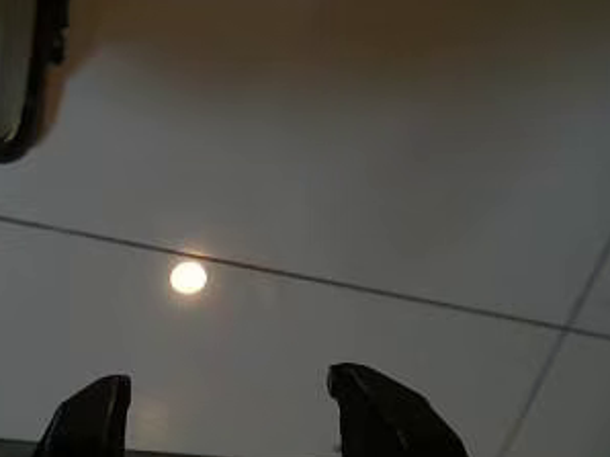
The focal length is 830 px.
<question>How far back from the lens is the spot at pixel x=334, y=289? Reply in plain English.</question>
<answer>The range from the camera to the spot at pixel x=334, y=289 is 69.6cm.</answer>
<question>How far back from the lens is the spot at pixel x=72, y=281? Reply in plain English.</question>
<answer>The range from the camera to the spot at pixel x=72, y=281 is 65.7cm.</answer>
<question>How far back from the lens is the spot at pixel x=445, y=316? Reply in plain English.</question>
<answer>The range from the camera to the spot at pixel x=445, y=316 is 72.2cm.</answer>
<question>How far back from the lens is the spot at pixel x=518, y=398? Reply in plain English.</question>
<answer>The range from the camera to the spot at pixel x=518, y=398 is 76.9cm.</answer>
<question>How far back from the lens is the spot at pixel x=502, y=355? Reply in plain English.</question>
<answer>The range from the camera to the spot at pixel x=502, y=355 is 74.7cm.</answer>
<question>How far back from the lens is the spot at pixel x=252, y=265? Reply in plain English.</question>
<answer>The range from the camera to the spot at pixel x=252, y=265 is 67.6cm.</answer>
